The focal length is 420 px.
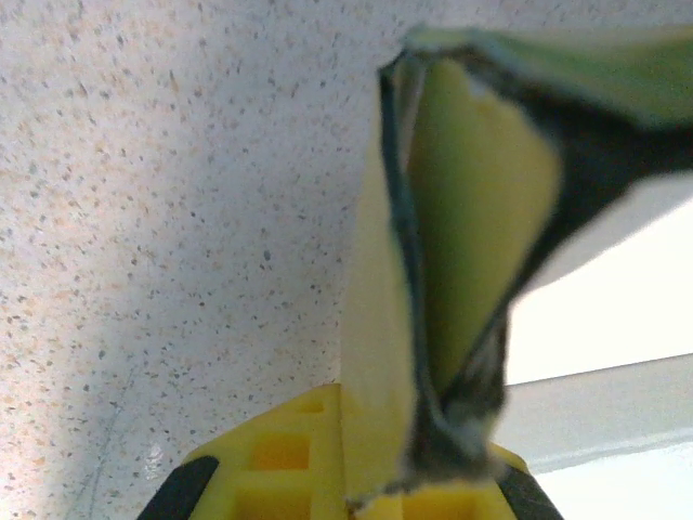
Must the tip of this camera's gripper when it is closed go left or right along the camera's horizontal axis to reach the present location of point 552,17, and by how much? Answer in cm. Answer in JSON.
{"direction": "right", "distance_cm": 11.5}

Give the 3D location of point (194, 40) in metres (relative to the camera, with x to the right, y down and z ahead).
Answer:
(-0.072, -0.104, 0.198)

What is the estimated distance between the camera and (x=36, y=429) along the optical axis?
206 mm

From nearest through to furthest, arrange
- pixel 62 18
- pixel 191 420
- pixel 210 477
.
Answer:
pixel 210 477 < pixel 62 18 < pixel 191 420

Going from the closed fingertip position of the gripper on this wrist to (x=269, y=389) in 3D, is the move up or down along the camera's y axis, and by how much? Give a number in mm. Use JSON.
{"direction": "down", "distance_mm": 36}

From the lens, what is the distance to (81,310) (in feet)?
0.668

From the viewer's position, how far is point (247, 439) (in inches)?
2.72

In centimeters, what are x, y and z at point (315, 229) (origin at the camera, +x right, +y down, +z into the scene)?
(-1.6, -1.6, 22.2)

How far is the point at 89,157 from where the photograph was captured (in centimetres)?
19.6

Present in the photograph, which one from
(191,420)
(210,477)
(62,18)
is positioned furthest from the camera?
(191,420)

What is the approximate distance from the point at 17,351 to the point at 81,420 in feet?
0.149

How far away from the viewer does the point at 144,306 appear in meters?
0.210

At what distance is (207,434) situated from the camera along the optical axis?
22.5cm

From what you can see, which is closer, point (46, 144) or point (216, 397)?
point (46, 144)

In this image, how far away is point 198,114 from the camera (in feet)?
0.667

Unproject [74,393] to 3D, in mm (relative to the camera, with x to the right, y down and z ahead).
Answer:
(-136, 67, 208)

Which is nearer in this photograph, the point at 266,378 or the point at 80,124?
the point at 80,124

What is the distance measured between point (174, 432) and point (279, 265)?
0.104m

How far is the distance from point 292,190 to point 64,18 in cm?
12.6

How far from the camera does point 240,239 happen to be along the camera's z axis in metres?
0.215

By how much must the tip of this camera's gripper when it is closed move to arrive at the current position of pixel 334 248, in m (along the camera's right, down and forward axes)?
(-0.008, -0.040, 0.133)

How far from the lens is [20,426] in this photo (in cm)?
20.5

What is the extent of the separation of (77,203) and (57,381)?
89mm

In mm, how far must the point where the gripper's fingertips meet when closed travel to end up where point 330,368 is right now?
144

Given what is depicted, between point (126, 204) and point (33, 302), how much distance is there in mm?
64

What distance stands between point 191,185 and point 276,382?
0.112 metres
